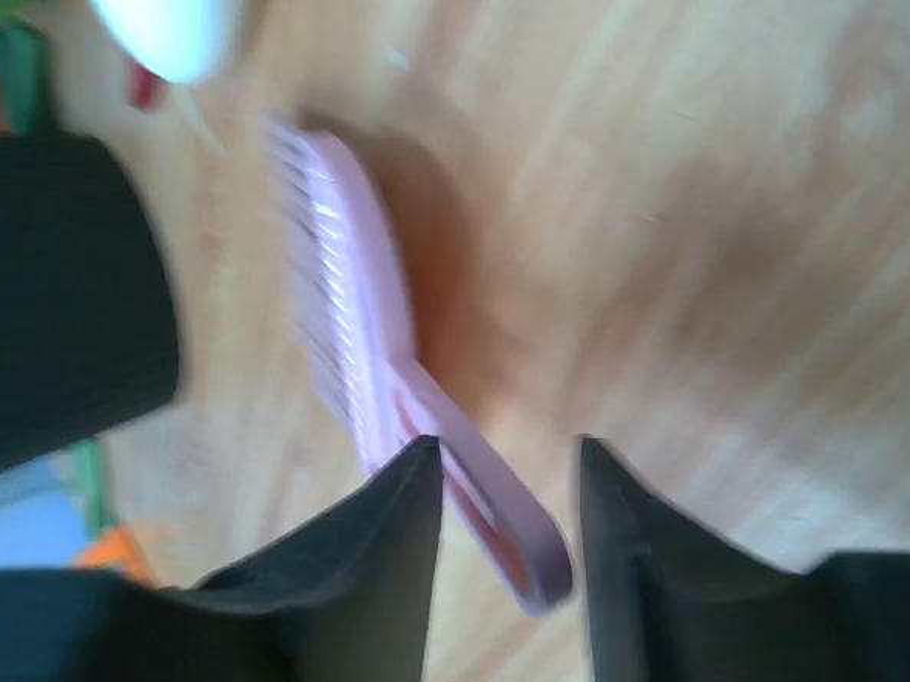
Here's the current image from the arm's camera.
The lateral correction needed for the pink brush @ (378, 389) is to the left.
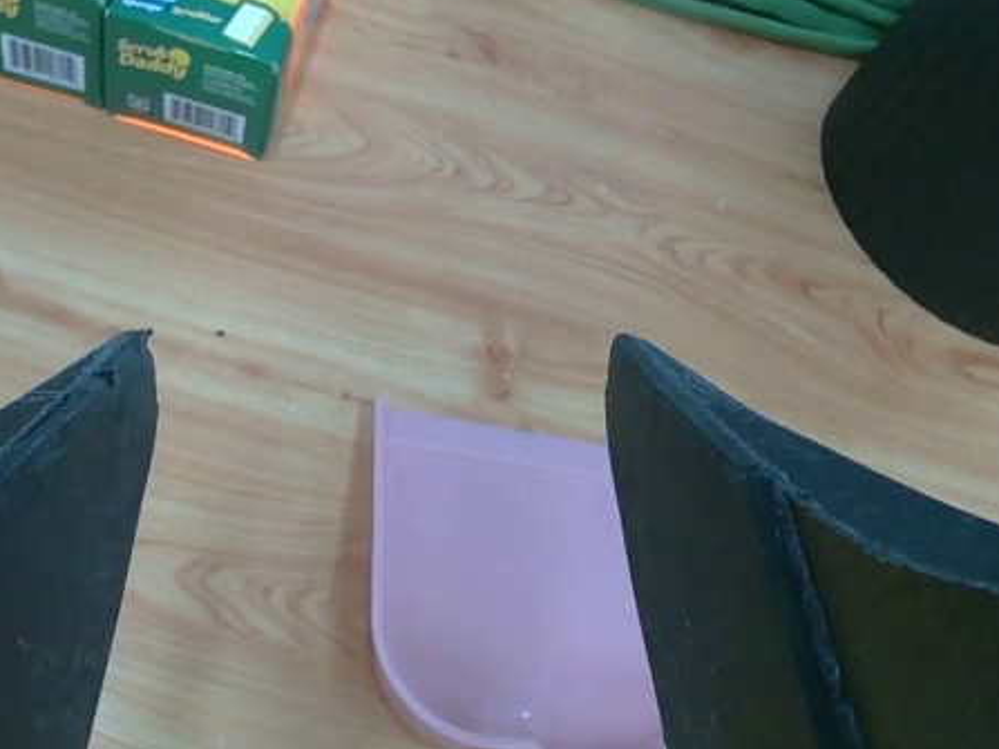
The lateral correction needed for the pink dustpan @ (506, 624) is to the right.
